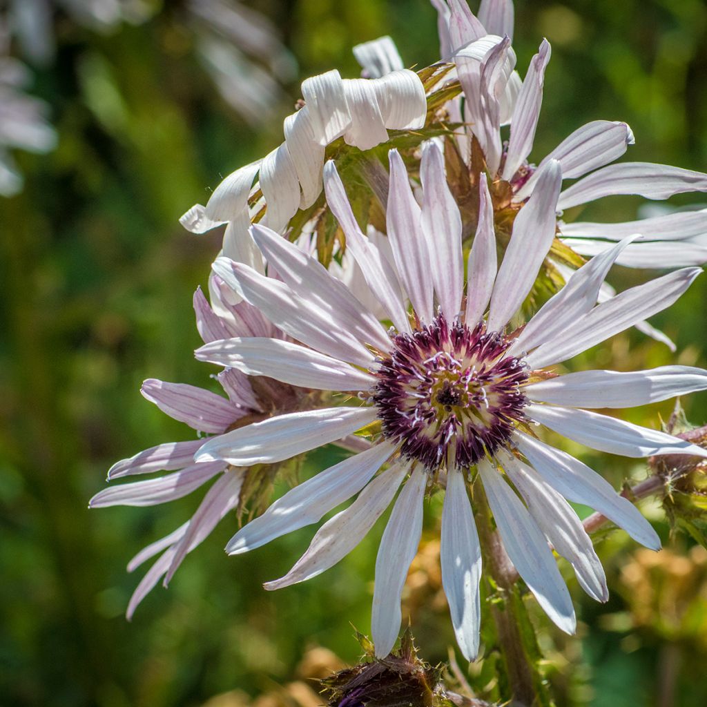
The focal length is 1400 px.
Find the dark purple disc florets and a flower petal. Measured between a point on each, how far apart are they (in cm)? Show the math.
Dark purple disc florets: pixel (449, 393), depth: about 20.3 cm
Flower petal: pixel (395, 562), depth: about 18.5 cm
Offset across the image: about 2.3 cm
Depth offset = 20.3 - 18.5 = 1.8 cm
Straight-line distance = sqrt(offset across the image^2 + depth offset^2) = sqrt(2.3^2 + 1.8^2) = 2.9 cm
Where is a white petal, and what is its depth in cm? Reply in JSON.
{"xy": [461, 564], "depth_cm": 18.3}
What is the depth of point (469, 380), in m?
0.204
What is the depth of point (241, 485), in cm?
20.4
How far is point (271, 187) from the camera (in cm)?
18.3
